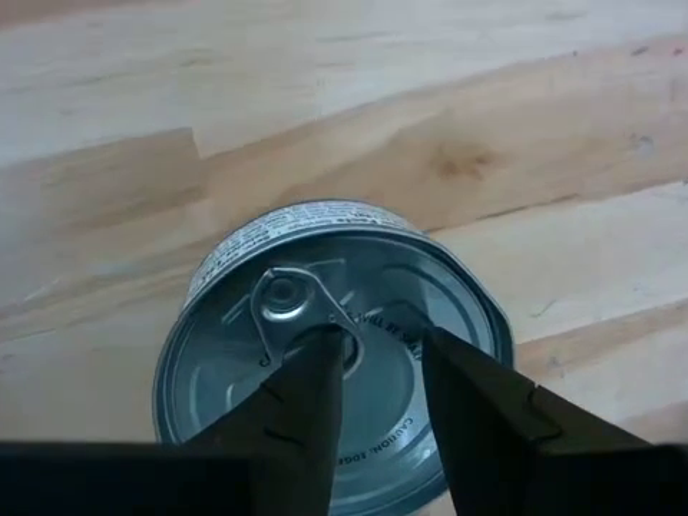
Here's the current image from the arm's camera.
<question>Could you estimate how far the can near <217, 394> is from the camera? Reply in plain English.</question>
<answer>From where the picture was taken, the can near <217, 394> is about 4.4 inches away.</answer>
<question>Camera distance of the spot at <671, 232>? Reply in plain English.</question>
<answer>The camera is separated from the spot at <671, 232> by 5.8 inches.</answer>
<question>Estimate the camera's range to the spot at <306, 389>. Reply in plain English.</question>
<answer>The z-distance from the camera to the spot at <306, 389> is 2.8 inches.</answer>
